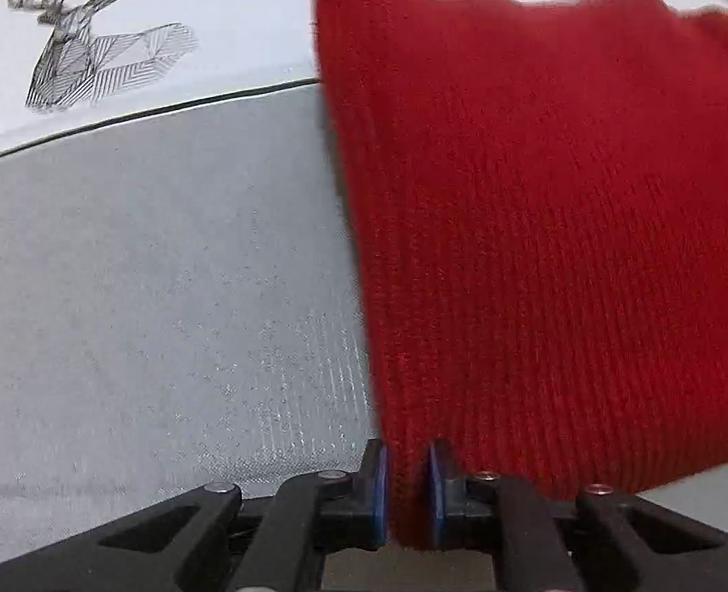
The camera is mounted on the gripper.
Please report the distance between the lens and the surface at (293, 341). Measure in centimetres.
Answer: 22.4
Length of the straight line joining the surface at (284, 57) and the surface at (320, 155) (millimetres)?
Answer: 81
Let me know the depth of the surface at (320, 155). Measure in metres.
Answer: 0.260
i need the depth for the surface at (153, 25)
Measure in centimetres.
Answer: 30.0
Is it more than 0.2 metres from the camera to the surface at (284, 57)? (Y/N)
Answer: Y
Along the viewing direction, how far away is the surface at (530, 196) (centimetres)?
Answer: 19.0
